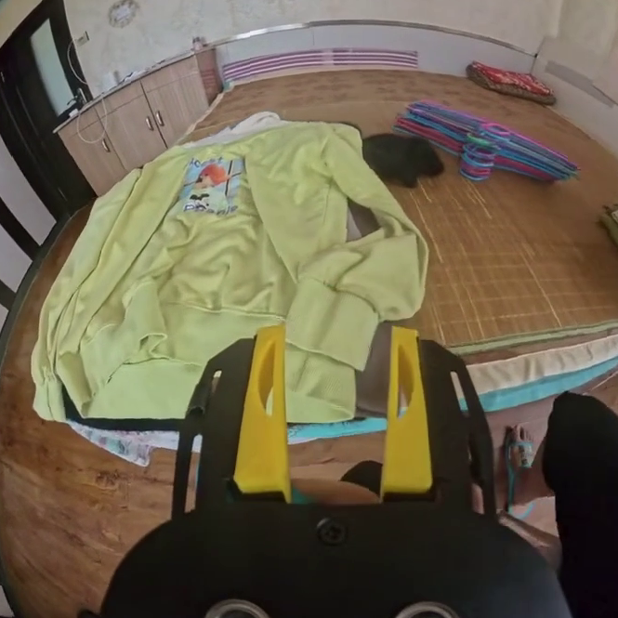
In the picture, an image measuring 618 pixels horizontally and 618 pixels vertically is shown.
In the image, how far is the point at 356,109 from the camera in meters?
0.74

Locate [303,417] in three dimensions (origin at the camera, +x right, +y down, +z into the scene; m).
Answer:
(-0.007, 0.100, 0.230)

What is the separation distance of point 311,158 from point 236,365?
0.40 meters

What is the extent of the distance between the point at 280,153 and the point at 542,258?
0.49m

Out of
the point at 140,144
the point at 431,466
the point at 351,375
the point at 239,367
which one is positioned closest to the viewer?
the point at 431,466

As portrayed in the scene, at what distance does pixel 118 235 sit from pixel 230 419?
0.48 meters

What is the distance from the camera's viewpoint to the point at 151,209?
43.1 cm

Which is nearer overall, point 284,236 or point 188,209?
point 284,236

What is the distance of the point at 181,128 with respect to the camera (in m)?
1.26

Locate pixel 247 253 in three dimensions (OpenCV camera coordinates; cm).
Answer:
(-8.0, -7.2, 33.5)

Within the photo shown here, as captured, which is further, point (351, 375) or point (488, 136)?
point (488, 136)

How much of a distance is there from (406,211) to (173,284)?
367mm

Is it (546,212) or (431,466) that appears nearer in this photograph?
(431,466)

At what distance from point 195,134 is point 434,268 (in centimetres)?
100.4

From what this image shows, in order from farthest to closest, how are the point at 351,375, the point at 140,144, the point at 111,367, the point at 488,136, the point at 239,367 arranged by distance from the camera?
the point at 140,144 > the point at 488,136 > the point at 111,367 > the point at 351,375 > the point at 239,367

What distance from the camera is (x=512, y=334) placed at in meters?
0.25

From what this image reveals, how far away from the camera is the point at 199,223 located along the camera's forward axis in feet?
1.27

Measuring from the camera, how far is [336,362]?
231mm

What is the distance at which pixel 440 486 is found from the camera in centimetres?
5.2

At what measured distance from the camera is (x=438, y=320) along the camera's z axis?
0.927 ft

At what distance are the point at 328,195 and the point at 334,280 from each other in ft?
0.59

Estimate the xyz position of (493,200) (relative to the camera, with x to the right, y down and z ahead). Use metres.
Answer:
(0.349, -0.219, 0.404)

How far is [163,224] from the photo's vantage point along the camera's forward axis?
1.337ft
